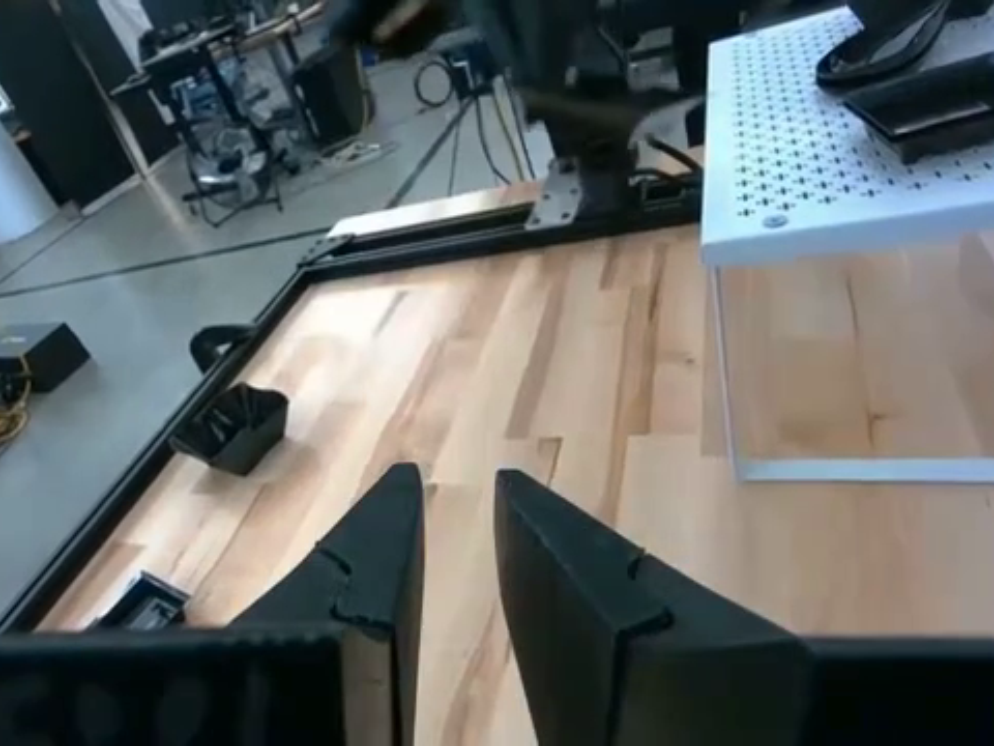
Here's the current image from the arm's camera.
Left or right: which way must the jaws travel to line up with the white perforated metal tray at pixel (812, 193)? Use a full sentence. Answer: With the gripper as reference, the white perforated metal tray at pixel (812, 193) sits to the right.
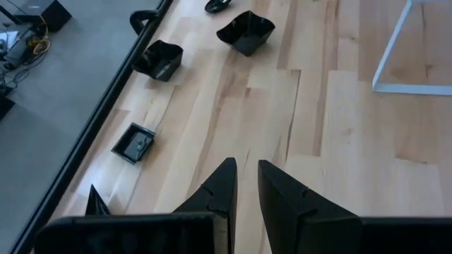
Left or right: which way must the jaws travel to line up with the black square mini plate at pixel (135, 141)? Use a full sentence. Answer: With the gripper as reference, the black square mini plate at pixel (135, 141) sits to the left.
